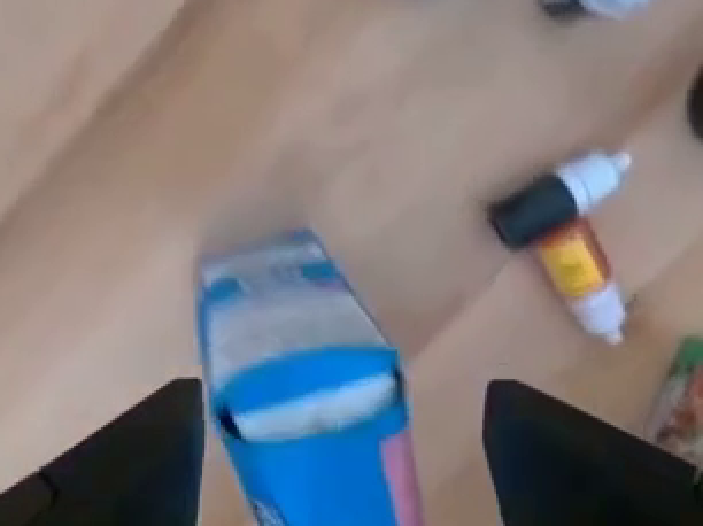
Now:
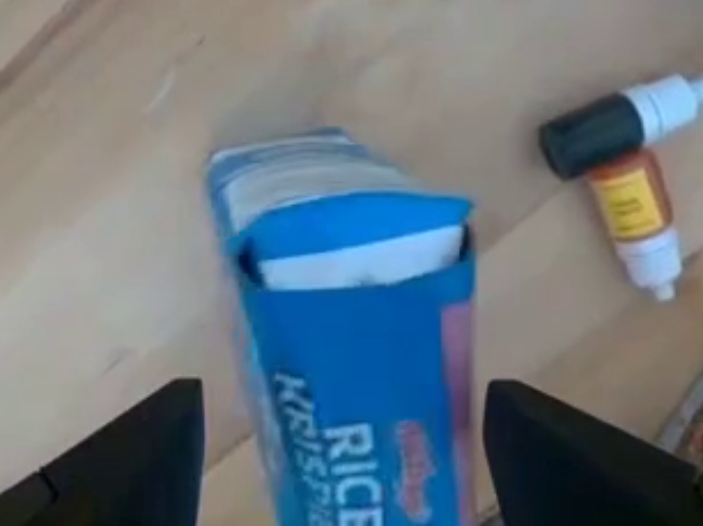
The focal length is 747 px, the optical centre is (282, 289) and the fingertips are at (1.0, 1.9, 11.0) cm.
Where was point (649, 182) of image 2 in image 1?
[586, 247]
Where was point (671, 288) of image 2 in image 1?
[619, 332]
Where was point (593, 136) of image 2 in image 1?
[533, 213]
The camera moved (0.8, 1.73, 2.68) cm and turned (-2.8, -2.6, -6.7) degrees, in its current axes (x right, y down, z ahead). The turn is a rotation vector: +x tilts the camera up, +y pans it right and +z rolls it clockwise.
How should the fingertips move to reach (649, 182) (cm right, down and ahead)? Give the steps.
Match in image 1: (586, 247)
Lens distortion: small
With the camera's turn undone = (586, 247) rotated by (2.8, 2.6, 6.7) degrees = (632, 248)
Parallax in y = 248 - 182 = 66 px
Pixels from centre = 248 - 289 = -41 px
Depth = (focal length * move down - pixels from centre * move ahead) / parallax = (747 * 1.73 - (-41) * 2.68) / 66 = (1292.31 - (-109.88)) / 66 = 1402.19 / 66 = 21.2 cm
Right of the camera = (x - centre x) * depth / focal length = (649 - 282) * 21.2 / 747 = 10.4 cm
Down from the camera = (y - centre y) * depth / focal length = (182 - 289) * 21.2 / 747 = -3.0 cm
Offset = (right, down, depth) - fingertips = (10.4, -3.0, 21.2) - (1.0, 1.9, 11.0) = (9.4, -4.9, 10.2) cm
Between the fingers? no
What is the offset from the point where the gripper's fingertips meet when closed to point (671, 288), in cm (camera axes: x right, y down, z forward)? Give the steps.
Match in image 1: (619, 332)
Lens distortion: small
With the camera's turn undone = (619, 332) rotated by (2.8, 2.6, 6.7) degrees = (654, 338)
Parallax in y = 338 - 288 = 50 px
Pixels from centre = 338 - 289 = 49 px
Depth = (focal length * move down - pixels from centre * move ahead) / parallax = (747 * 1.73 - 49 * 2.68) / 50 = (1292.31 - 131.32) / 50 = 1160.99 / 50 = 23.2 cm
Right of the camera = (x - centre x) * depth / focal length = (671 - 282) * 23.2 / 747 = 12.1 cm
Down from the camera = (y - centre y) * depth / focal length = (288 - 289) * 23.2 / 747 = 0.0 cm
Offset = (right, down, depth) - fingertips = (12.1, 0.0, 23.2) - (1.0, 1.9, 11.0) = (11.1, -1.9, 12.2) cm
Between the fingers? no
